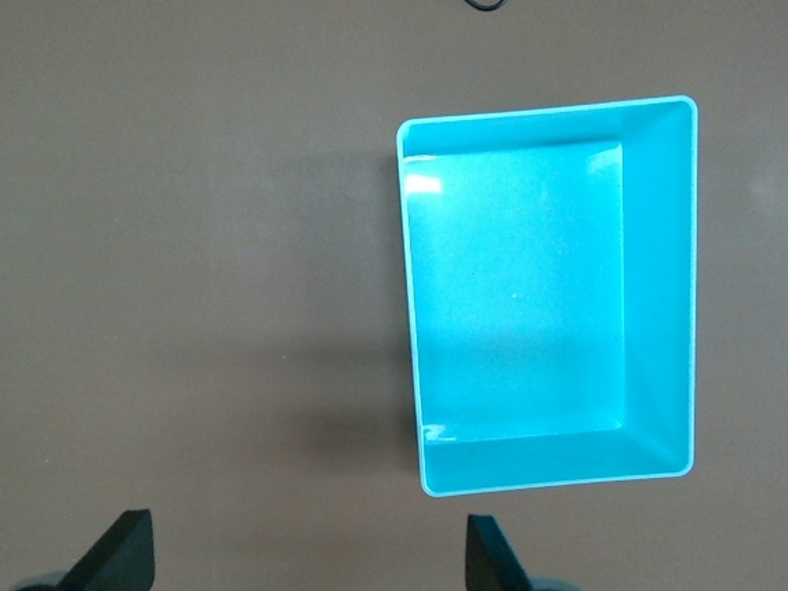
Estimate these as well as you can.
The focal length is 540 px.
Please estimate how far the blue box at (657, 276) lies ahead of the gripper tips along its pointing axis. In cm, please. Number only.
33.0

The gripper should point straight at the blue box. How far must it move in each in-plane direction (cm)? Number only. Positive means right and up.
[29.6, 7.4]

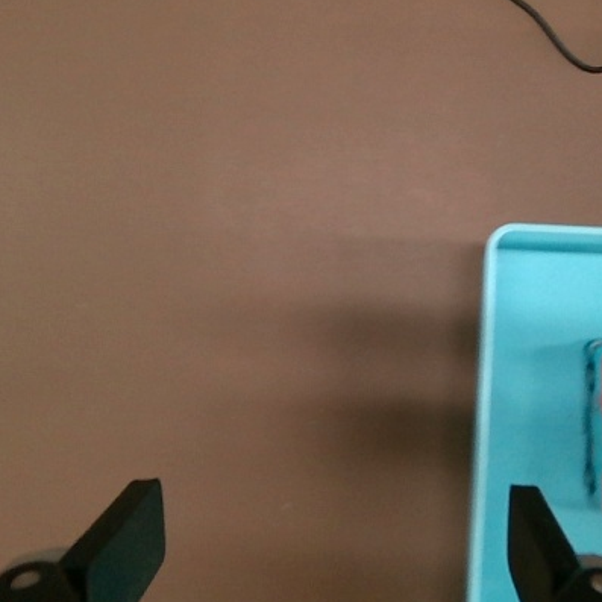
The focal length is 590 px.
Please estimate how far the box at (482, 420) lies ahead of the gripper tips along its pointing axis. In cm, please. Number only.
18.1

